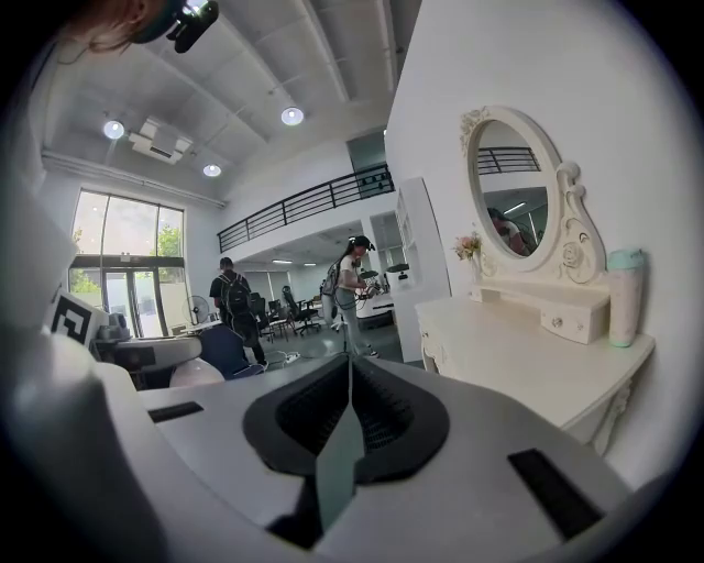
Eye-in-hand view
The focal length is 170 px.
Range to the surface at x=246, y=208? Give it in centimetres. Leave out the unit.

465.0

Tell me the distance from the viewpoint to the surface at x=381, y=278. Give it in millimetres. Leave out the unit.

3495

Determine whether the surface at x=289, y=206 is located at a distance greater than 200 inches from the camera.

no

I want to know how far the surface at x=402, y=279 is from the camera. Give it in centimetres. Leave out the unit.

289.2

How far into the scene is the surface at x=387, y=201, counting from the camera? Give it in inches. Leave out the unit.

143.0

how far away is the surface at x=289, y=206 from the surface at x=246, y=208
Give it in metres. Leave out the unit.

1.747

